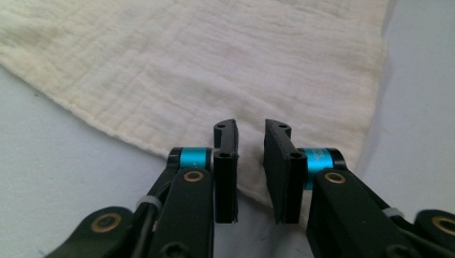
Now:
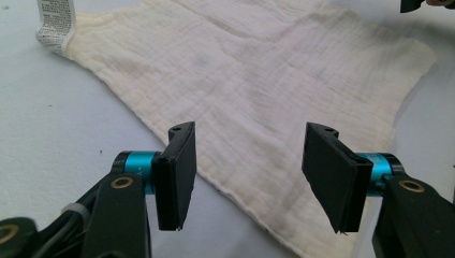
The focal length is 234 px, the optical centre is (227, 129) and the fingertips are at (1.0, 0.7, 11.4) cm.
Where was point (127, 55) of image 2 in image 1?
[24, 21]
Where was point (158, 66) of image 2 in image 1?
[69, 26]
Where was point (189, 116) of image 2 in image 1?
[116, 83]
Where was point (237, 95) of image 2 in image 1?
[179, 43]
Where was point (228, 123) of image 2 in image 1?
[169, 79]
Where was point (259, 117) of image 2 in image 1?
[211, 65]
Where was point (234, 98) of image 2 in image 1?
[175, 48]
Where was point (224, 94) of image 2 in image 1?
[162, 46]
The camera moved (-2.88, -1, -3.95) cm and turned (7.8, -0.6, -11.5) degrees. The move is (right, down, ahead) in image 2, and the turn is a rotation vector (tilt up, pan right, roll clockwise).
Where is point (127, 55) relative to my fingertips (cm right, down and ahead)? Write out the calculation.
Match in image 1: (24, 21)
Lens distortion: small
With the camera's turn undone = (24, 21) rotated by (-7.8, 0.6, 11.5) degrees = (61, 23)
Disparity in x = 61 - 127 = -66 px
Pixels from centre = 61 - 227 = -166 px
Depth = (focal length · move right - pixels from centre · move ahead) / disparity = (234 · (-2.88) - (-166) · (-3.95)) / (-66) = (-673.92 - 655.7) / (-66) = -1329.62 / (-66) = 20.1 cm
Right of the camera ≈ -8.8 cm
Down from the camera ≈ -6.4 cm
From the fingertips = (right, down, depth) - fingertips = (-8.8, -6.4, 20.1) - (1.0, 0.7, 11.4) = (-9.8, -7.1, 8.7) cm
If I closed now, would that point be between the fingertips? no
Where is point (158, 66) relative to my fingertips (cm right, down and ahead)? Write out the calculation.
Match in image 1: (69, 26)
Lens distortion: small
With the camera's turn undone = (69, 26) rotated by (-7.8, 0.6, 11.5) degrees = (100, 36)
Disparity in x = 100 - 158 = -58 px
Pixels from centre = 100 - 227 = -127 px
Depth = (focal length · move right - pixels from centre · move ahead) / disparity = (234 · (-2.88) - (-127) · (-3.95)) / (-58) = (-673.92 - 501.65) / (-58) = -1175.57 / (-58) = 20.3 cm
Right of the camera = (x - centre x) · depth / focal length = (158 - 227) · 20.3 / 234 = -6.0 cm
Down from the camera = (y - centre y) · depth / focal length = (66 - 129) · 20.3 / 234 = -5.5 cm
From the fingertips = (right, down, depth) - fingertips = (-6.0, -5.5, 20.3) - (1.0, 0.7, 11.4) = (-7.0, -6.2, 8.9) cm
If I closed now, would that point be between the fingertips? no
